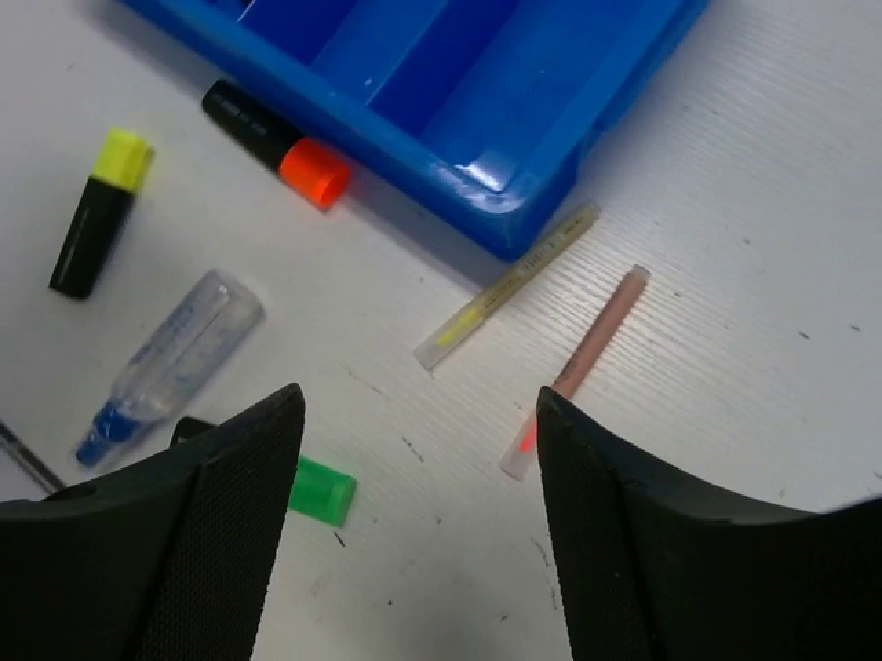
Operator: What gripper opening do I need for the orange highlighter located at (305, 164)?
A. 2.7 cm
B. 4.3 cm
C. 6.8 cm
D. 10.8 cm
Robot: A.
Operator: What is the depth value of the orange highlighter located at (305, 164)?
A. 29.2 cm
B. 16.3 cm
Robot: A.
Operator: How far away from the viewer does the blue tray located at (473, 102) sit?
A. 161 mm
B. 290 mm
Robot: B.
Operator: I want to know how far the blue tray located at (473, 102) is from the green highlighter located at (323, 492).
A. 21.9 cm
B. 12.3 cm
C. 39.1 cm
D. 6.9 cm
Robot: A.
